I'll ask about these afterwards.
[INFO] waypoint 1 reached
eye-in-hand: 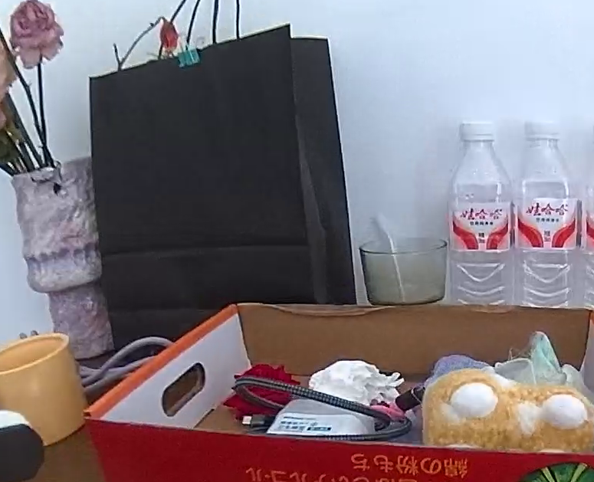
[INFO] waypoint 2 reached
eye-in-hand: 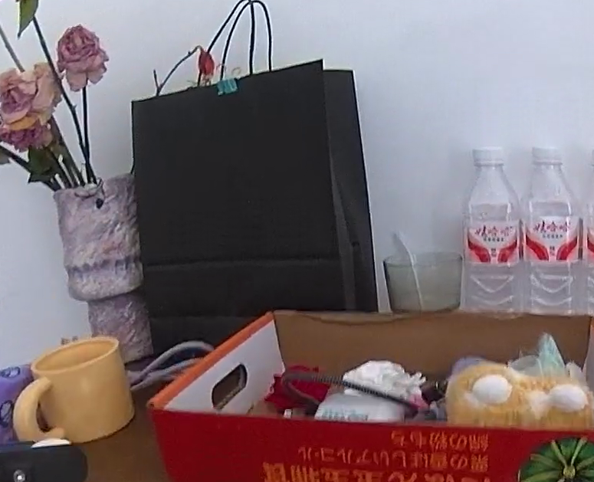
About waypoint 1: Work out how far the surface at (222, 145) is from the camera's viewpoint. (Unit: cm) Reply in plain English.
Somewhere near 52.9 cm.
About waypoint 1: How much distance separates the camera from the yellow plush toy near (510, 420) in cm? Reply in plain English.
Estimated at 27.3 cm.
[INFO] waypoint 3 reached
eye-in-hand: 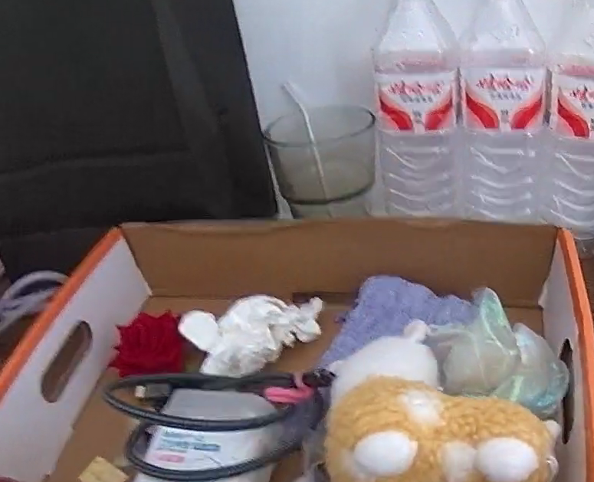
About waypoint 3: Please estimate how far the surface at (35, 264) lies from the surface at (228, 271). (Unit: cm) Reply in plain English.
~21.1 cm
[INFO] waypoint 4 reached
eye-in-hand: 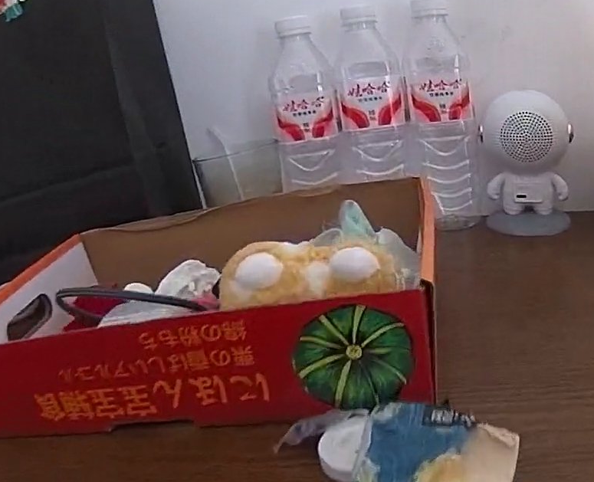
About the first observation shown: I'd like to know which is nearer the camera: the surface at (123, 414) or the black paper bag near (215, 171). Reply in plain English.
The surface at (123, 414) sits closer.
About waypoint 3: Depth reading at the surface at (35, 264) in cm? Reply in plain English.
Depth: 50.4 cm.
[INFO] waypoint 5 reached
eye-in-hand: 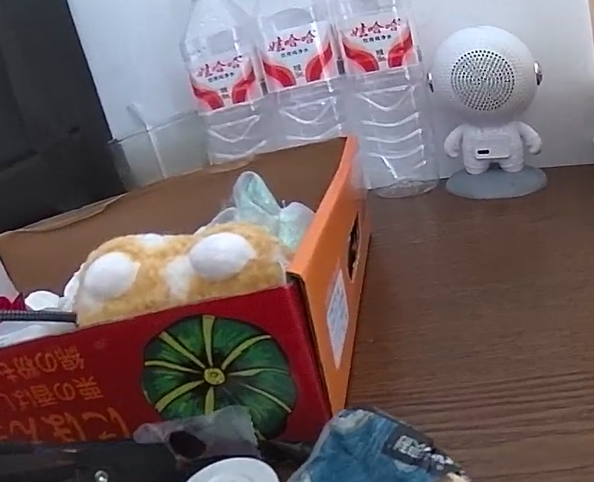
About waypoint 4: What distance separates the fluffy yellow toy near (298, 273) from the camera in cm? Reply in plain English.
Roughly 30.1 cm.
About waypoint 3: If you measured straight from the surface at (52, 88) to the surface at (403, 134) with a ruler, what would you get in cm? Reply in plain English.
Roughly 26.5 cm in a straight line.
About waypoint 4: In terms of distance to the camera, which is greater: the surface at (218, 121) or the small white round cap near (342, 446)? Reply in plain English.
I'd go with the surface at (218, 121).
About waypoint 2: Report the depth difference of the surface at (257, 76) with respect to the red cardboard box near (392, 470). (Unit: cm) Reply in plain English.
About 25.6 cm.
